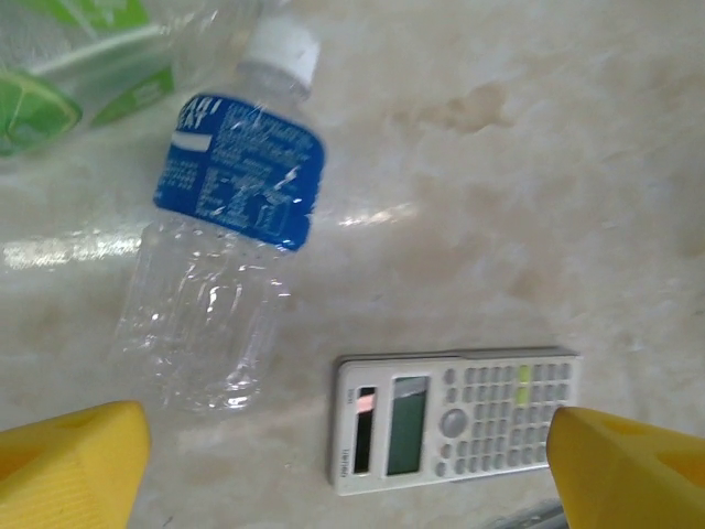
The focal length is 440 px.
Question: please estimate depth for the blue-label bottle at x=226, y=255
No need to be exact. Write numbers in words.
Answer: eighteen centimetres

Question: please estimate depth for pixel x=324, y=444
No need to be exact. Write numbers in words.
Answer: twenty-five centimetres

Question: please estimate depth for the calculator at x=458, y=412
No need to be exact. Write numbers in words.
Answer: twenty-six centimetres

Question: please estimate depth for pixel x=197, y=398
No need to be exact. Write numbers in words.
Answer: twenty-two centimetres

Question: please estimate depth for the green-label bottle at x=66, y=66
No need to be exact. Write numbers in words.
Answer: fourteen centimetres

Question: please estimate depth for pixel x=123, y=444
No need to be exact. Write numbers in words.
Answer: nine centimetres

